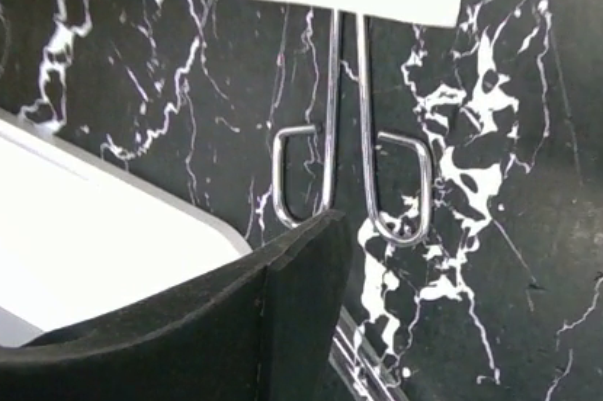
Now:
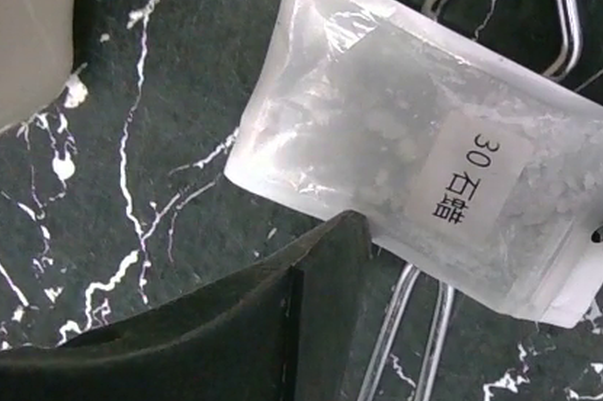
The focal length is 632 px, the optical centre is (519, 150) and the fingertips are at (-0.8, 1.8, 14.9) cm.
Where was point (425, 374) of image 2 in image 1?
[362, 70]
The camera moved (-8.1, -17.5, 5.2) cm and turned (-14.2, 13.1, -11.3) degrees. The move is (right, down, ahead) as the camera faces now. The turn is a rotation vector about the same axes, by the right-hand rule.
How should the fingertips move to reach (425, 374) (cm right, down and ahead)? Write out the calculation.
Match in image 1: (362, 70)
Lens distortion: small
Without the rotation = (362, 70) rotated by (14.2, -13.1, 11.3) degrees = (217, -164)
Shift in y = -164 - 374 = -538 px
Pixels from centre = -164 - 150 = -314 px
Depth = (focal length × move down - pixels from centre × move ahead) / shift = (632 × (-17.5) - (-314) × 5.2) / (-538) = (-11060 - (-1632.8)) / (-538) = -9427.2 / (-538) = 17.5 cm
Right of the camera = (x - centre x) × depth / focal length = (425 - 519) × 17.5 / 632 = -2.6 cm
Down from the camera = (y - centre y) × depth / focal length = (374 - 150) × 17.5 / 632 = 6.2 cm
Offset = (right, down, depth) - fingertips = (-2.6, 6.2, 17.5) - (-0.8, 1.8, 14.9) = (-1.8, 4.4, 2.6) cm
If I closed now, would that point be between the fingertips? no
